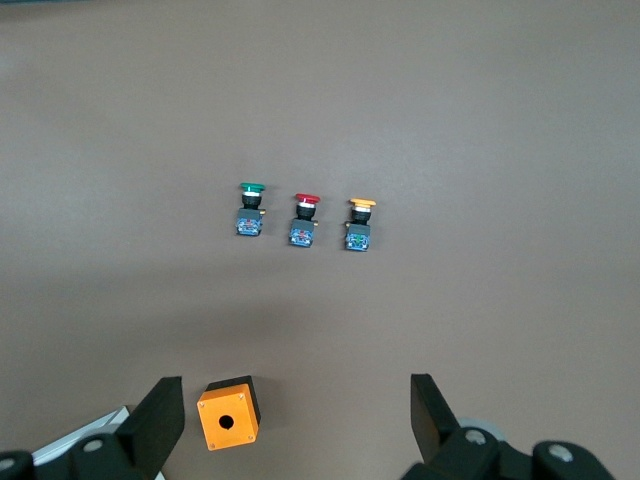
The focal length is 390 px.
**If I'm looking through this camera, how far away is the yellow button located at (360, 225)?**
58.2 cm

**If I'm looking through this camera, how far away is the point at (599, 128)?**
60.1 cm

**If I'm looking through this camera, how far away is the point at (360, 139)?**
60.0 cm

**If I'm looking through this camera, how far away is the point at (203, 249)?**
61.0 cm

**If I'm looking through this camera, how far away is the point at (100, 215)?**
60.4 cm

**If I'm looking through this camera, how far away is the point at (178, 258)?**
61.1 cm

